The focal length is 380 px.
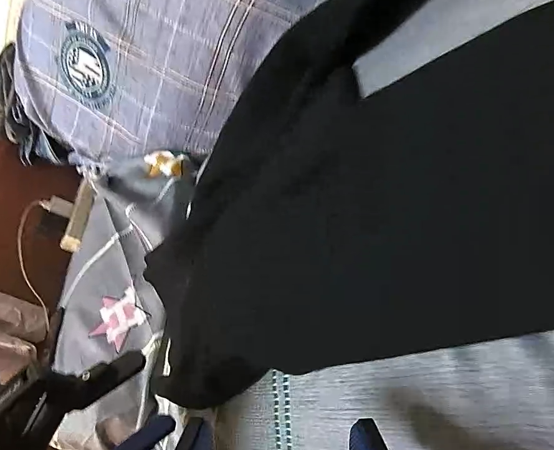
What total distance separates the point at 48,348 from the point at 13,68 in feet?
1.925

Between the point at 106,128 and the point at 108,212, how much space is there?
0.155 meters

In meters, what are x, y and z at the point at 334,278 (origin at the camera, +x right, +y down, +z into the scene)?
(0.025, 0.023, 0.165)

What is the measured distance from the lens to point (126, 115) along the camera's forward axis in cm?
59.4

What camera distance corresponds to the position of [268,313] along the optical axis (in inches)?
7.75

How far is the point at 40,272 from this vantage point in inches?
26.23

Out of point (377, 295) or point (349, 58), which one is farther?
point (349, 58)

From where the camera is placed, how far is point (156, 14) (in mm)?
453

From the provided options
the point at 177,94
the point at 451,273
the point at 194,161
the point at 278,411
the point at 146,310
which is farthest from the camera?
the point at 194,161

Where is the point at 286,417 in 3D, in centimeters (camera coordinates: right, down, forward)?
(0.5, 9.8, 17.9)

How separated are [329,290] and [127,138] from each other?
0.576 metres

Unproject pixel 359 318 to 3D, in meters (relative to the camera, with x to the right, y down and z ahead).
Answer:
(0.033, 0.037, 0.148)

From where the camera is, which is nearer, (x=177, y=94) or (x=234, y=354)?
(x=234, y=354)

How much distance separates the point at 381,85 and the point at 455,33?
0.052 m

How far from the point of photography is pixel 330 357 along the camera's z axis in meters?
0.162

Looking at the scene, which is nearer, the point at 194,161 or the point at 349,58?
the point at 349,58

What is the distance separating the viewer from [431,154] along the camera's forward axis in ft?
0.450

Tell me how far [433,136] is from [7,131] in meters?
0.851

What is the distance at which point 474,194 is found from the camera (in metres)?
0.117

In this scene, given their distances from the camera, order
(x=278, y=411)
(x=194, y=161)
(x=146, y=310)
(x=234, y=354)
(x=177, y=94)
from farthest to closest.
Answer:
1. (x=194, y=161)
2. (x=177, y=94)
3. (x=146, y=310)
4. (x=234, y=354)
5. (x=278, y=411)

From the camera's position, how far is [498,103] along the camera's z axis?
0.116 metres

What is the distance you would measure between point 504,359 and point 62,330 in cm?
60.3

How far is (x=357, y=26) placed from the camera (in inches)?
8.22
